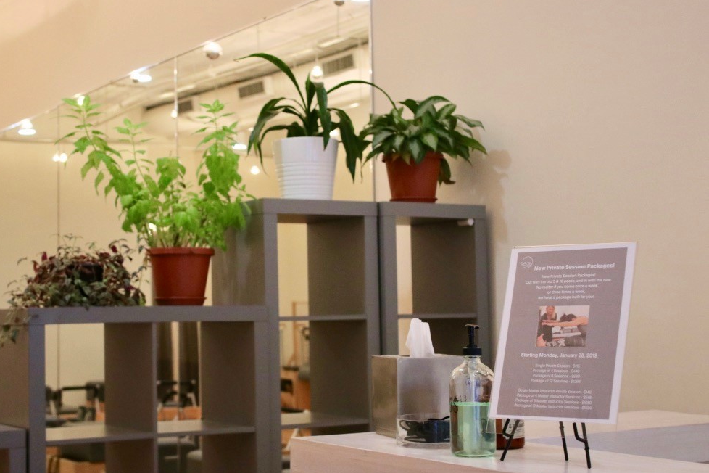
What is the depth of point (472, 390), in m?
1.638
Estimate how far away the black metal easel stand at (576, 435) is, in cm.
159.1
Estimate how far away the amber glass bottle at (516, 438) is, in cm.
173.9
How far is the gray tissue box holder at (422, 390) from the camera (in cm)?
186.5
